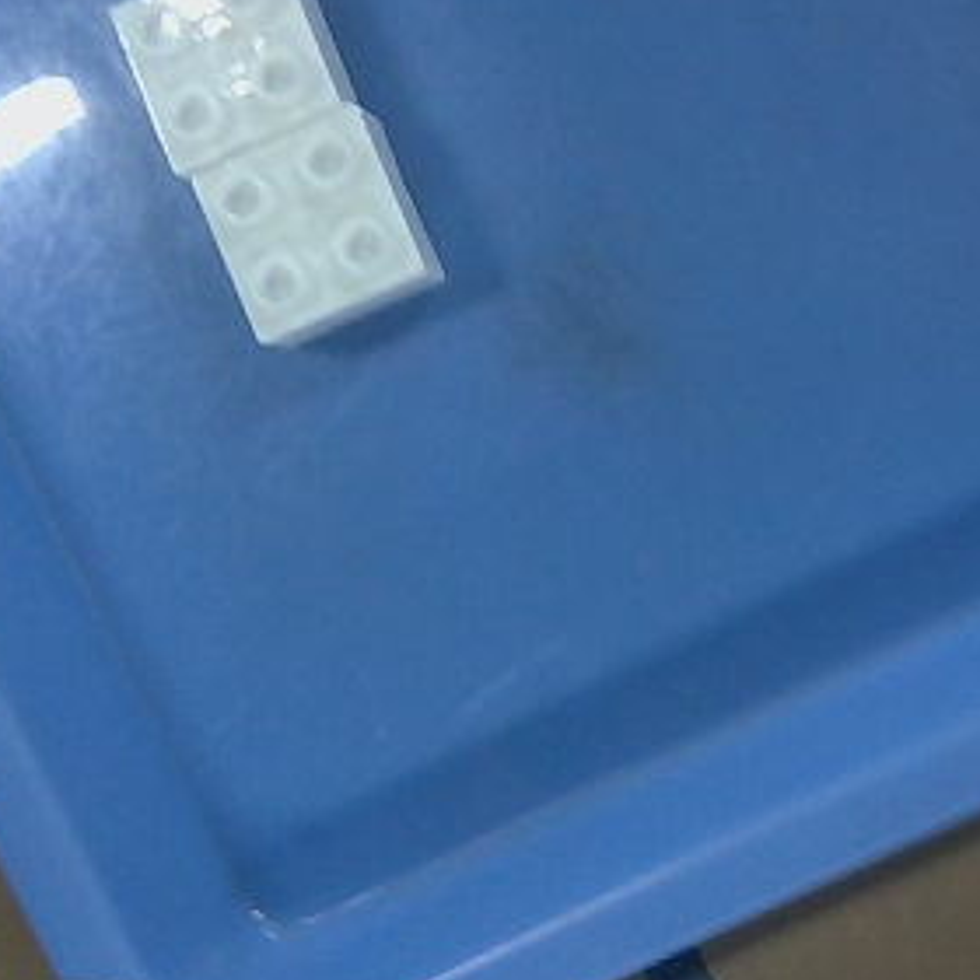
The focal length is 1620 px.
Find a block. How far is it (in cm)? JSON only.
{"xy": [313, 218], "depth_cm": 27.5}
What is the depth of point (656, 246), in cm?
28.8
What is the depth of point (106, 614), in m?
0.30
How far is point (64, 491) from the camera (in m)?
0.30
